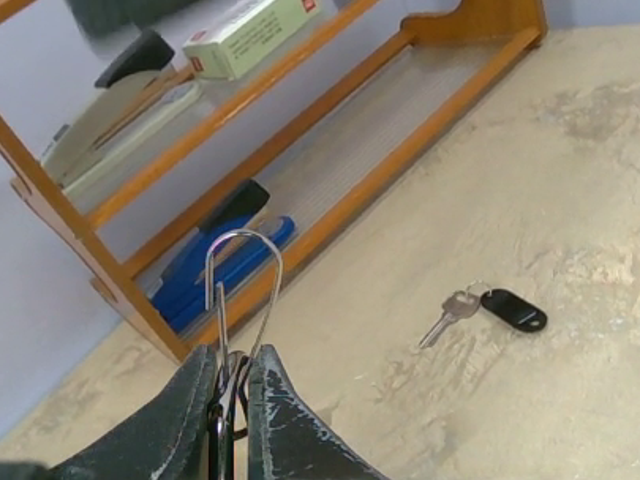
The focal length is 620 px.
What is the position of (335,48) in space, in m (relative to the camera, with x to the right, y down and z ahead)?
(0.018, -0.230, 0.747)

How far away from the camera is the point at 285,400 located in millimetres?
106

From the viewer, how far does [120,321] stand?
59.4cm

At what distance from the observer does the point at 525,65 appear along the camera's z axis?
2.095ft

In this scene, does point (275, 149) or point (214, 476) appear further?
point (275, 149)

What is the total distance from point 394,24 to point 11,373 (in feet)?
1.988

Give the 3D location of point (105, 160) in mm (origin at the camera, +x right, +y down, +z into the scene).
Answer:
(-163, -61, 457)

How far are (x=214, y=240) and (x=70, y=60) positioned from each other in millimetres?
214

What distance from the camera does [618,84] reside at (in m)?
0.552

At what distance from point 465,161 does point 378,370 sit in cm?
22.7

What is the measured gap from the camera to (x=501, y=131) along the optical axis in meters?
0.568

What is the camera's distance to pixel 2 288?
538 millimetres

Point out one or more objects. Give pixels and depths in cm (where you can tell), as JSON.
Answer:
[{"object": "silver key", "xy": [451, 318], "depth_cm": 42.5}, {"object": "black-headed key", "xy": [514, 311], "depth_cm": 40.2}, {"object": "keyring", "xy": [244, 277]}]

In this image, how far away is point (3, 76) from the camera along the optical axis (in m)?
0.509

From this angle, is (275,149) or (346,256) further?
(275,149)

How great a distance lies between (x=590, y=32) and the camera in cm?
63.5

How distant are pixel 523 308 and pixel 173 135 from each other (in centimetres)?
27.8

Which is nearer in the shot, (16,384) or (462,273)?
(462,273)
